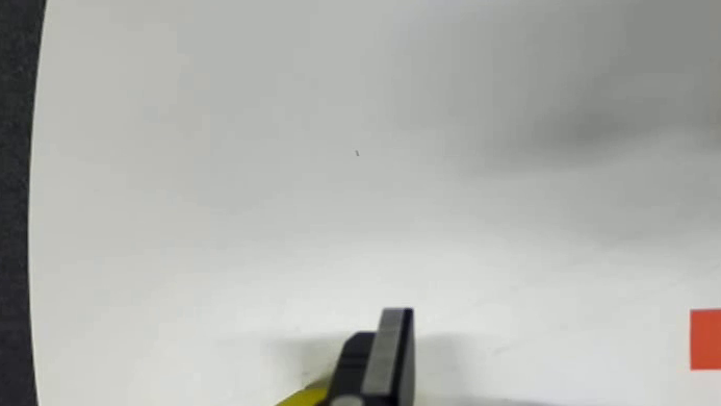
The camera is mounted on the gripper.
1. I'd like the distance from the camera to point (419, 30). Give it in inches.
9in
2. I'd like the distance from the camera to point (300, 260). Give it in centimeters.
28cm
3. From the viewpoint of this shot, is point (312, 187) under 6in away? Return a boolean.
false
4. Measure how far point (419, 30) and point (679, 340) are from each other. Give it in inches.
5in
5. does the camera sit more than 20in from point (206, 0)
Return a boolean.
false
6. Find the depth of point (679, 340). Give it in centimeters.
20cm
